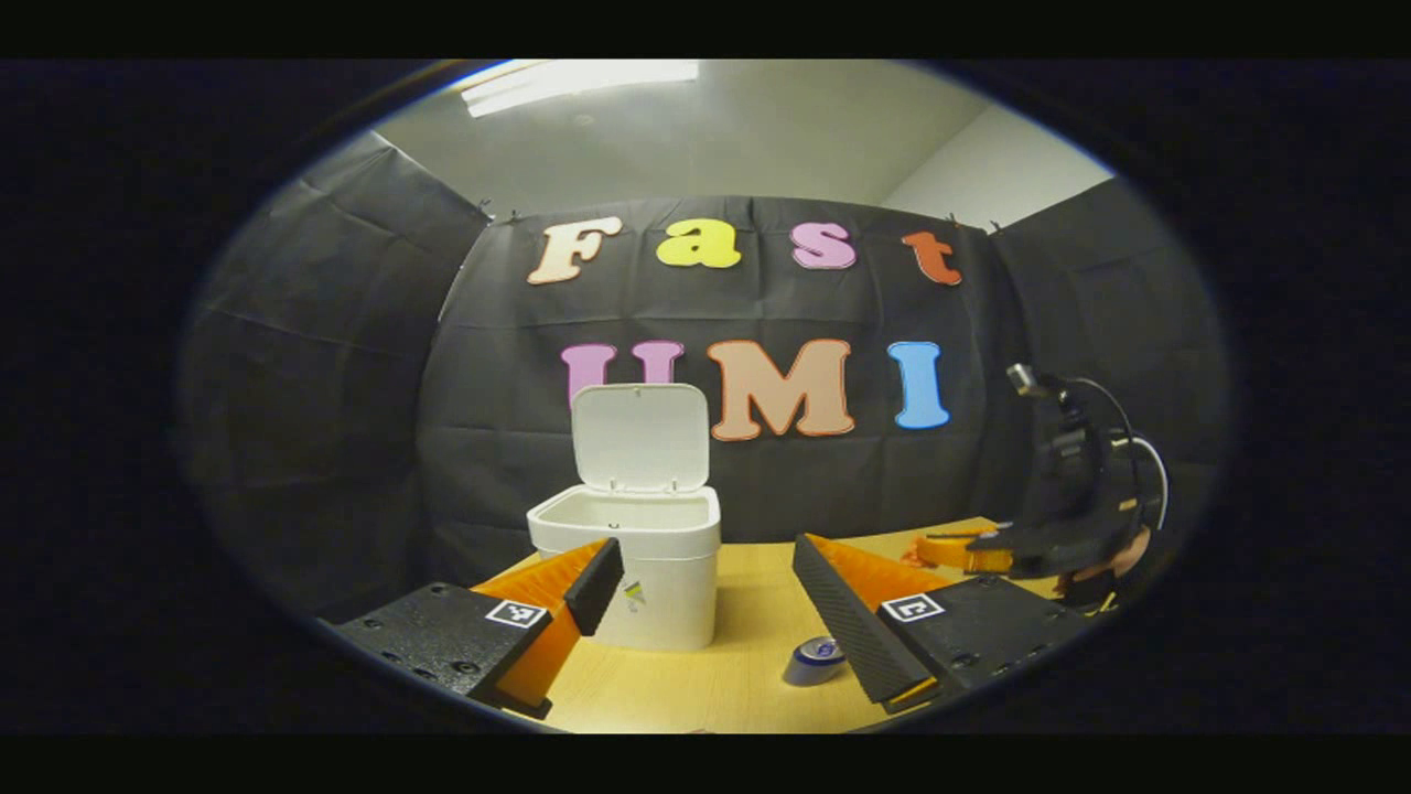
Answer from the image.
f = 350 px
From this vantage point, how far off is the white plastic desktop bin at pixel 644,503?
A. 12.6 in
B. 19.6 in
B. 19.6 in
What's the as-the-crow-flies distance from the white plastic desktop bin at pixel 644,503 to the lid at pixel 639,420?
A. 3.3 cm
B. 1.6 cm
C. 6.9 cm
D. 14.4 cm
D. 14.4 cm
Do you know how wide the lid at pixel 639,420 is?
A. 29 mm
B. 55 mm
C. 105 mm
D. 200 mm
D. 200 mm
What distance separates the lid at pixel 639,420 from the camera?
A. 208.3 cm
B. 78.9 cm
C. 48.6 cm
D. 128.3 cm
C. 48.6 cm
